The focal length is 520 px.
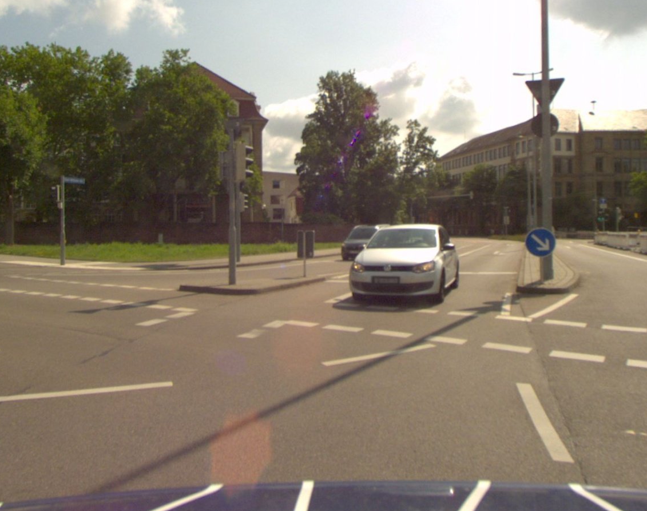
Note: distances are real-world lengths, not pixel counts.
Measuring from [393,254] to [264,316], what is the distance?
3104mm

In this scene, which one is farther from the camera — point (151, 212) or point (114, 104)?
point (151, 212)

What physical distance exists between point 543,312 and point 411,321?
2.46 meters

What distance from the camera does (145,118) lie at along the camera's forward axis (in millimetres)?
51773

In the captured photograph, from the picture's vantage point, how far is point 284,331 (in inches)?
303

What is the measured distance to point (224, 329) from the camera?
784 centimetres

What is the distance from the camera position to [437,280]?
943cm

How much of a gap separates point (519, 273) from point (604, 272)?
261cm

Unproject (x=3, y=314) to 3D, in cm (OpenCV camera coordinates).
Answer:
(-590, 107, 949)

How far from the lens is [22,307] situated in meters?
10.2

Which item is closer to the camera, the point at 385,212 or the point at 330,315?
the point at 330,315

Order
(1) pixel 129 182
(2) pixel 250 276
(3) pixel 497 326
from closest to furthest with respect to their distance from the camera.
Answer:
(3) pixel 497 326 → (2) pixel 250 276 → (1) pixel 129 182

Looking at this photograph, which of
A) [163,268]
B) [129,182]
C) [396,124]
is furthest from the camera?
[396,124]

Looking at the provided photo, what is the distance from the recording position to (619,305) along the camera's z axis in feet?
31.5

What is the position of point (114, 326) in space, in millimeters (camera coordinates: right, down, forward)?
(-3267, 1088, 8094)

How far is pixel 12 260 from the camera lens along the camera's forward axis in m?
22.3

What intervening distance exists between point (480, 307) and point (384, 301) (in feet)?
6.02

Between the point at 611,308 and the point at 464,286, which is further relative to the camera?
the point at 464,286

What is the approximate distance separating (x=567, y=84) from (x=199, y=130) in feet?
136

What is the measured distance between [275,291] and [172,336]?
4.21 metres

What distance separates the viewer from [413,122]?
65692 millimetres

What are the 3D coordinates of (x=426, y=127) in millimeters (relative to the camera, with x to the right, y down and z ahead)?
(12760, -16057, 64648)

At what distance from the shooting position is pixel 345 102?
65.7 m
